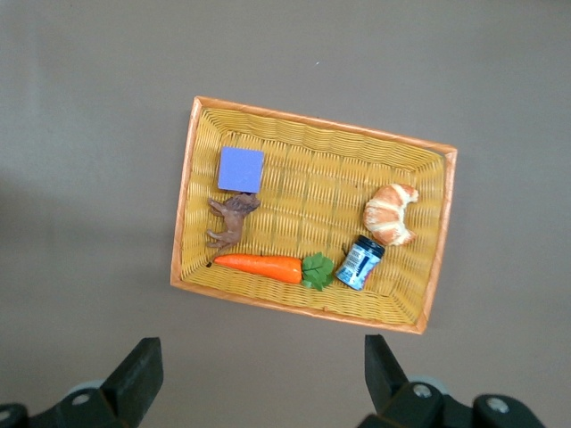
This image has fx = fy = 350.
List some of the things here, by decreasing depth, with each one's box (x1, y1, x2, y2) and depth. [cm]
1. yellow wicker basket: [171, 97, 457, 333], 56.1 cm
2. orange carrot: [213, 254, 302, 284], 54.1 cm
3. brown toy animal: [206, 193, 261, 261], 53.7 cm
4. blue jar: [335, 235, 385, 291], 53.0 cm
5. croissant: [363, 184, 418, 245], 52.2 cm
6. blue block: [218, 147, 263, 193], 49.7 cm

